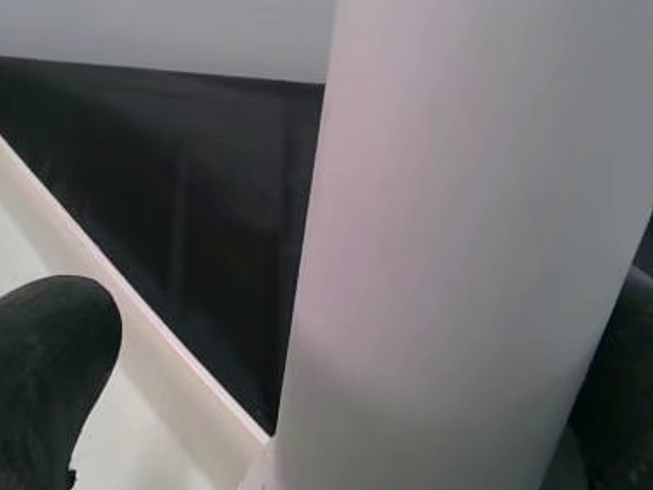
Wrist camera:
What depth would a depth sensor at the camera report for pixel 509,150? 62 millimeters
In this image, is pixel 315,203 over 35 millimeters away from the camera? yep
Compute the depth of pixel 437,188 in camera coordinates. 65 millimeters
